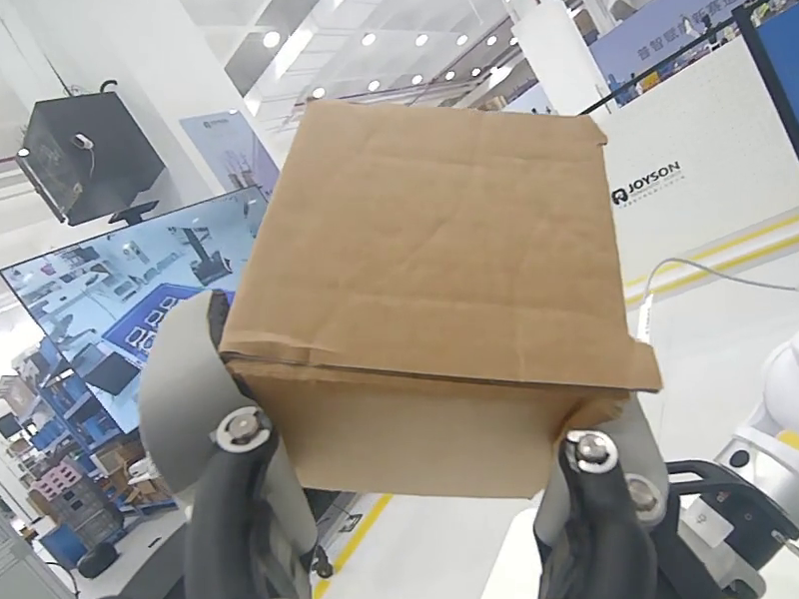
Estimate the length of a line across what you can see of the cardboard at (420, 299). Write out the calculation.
Actual size ~ 7.8 cm
Edge pixels: (238, 290), (625, 311)
Size in the image = sqrt((625 - 238)**2 + (311 - 290)**2) = 388 px
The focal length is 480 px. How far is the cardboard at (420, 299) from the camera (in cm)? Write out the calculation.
Distance from the camera = focal length * actual size / size in the image = 480 * 7.8 / 388 = 9.6 cm
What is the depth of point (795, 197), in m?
2.451
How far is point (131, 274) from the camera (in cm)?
196.1
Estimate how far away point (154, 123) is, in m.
3.158
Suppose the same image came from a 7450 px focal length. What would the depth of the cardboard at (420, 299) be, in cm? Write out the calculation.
Distance from the camera = focal length * actual size / size in the image = 7450 * 7.8 / 388 = 149.8 cm
